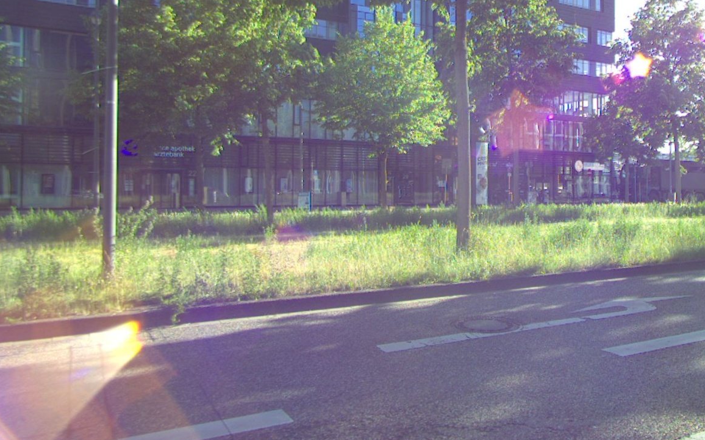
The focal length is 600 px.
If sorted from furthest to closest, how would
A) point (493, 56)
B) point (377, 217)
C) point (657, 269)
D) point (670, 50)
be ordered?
1. point (670, 50)
2. point (493, 56)
3. point (377, 217)
4. point (657, 269)

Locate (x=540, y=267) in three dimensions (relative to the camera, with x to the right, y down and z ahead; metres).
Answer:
(2.90, 0.70, 9.01)

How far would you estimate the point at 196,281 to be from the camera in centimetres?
771

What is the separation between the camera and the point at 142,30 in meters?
28.6

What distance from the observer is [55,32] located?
39.8 metres

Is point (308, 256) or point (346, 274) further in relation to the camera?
point (308, 256)

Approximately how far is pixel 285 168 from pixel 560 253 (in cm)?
3765

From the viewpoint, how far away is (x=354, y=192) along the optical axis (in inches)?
1905

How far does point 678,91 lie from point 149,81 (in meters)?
23.3

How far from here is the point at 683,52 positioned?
24.9 m

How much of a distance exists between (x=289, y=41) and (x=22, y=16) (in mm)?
26869

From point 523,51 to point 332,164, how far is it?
27.5m

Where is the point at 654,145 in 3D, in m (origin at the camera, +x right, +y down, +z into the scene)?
(23.06, -5.34, 43.10)

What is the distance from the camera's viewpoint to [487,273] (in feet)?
28.0

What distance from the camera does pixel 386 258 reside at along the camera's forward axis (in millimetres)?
9011

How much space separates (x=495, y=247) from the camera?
953 cm

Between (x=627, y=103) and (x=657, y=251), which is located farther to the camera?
(x=627, y=103)

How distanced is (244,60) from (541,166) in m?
43.0

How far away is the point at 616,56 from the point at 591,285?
22900mm

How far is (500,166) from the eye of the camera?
61.8 m

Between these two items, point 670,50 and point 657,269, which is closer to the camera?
point 657,269

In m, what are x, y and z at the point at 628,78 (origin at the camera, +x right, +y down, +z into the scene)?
(13.71, -6.76, 28.03)

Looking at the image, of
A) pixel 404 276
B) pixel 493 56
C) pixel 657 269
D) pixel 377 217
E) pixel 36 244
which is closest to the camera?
pixel 404 276
